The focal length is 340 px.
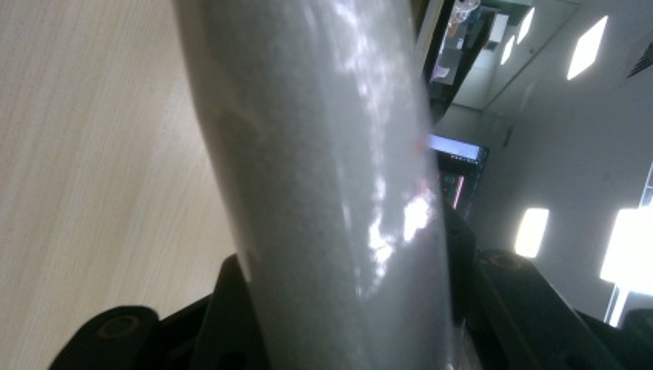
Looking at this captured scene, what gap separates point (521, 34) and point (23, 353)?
4.193 m

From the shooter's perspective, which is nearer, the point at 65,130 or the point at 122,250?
the point at 65,130

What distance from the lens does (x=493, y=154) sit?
12.082 feet

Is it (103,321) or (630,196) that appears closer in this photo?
(103,321)

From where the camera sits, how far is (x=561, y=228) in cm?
283.7

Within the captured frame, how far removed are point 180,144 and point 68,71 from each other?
10.6 cm

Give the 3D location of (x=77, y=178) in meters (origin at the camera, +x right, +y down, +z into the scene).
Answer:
(-0.142, -0.004, 0.190)

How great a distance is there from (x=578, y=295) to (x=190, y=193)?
3182 mm

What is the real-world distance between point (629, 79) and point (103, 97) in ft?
11.643

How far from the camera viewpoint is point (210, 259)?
38.3 cm

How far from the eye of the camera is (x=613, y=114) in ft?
8.671

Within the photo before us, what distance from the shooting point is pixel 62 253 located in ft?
0.640

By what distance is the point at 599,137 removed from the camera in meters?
2.704

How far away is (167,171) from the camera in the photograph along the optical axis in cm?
26.5

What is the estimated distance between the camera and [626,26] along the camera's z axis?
8.892 ft

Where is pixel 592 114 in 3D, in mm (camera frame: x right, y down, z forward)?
(2243, -589, 2798)

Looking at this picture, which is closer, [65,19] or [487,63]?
[65,19]

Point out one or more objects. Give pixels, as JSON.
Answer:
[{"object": "bag", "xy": [324, 178]}]
